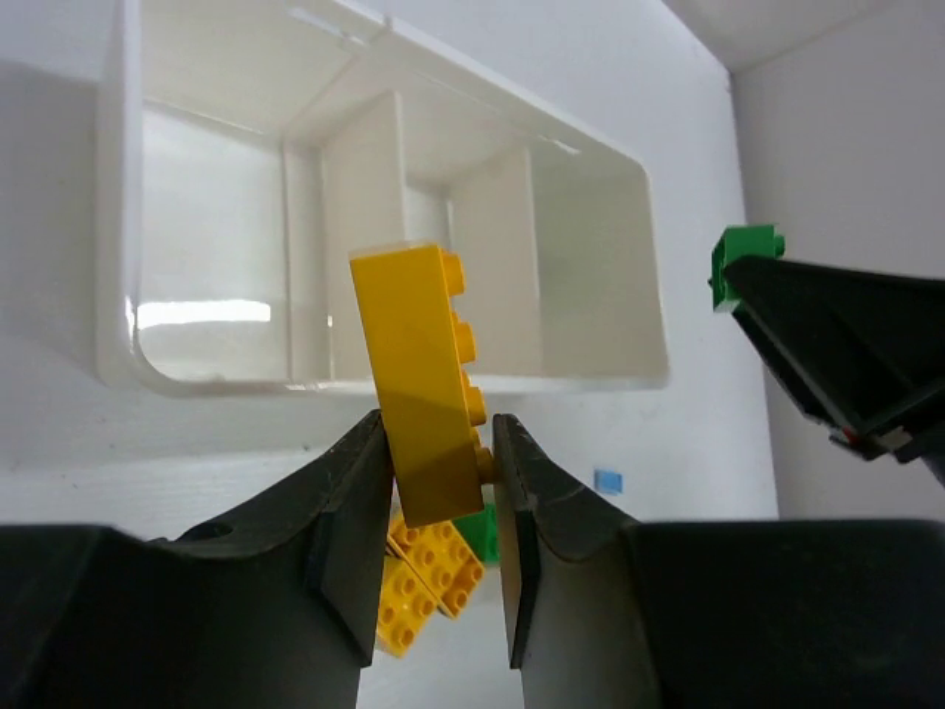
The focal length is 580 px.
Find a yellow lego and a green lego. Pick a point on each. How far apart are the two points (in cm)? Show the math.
Yellow lego: at (421, 346), depth ≈ 12.6 cm
Green lego: at (759, 240), depth ≈ 23.9 cm
Offset in the image plane ≈ 13.9 cm
Depth offset = 23.9 − 12.6 = 11.3 cm
Distance = √(offset in the image plane² + depth offset²) = √(13.9² + 11.3²) = 17.9 cm
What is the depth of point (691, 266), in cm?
61.1
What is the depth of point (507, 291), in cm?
31.4
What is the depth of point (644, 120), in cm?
57.3
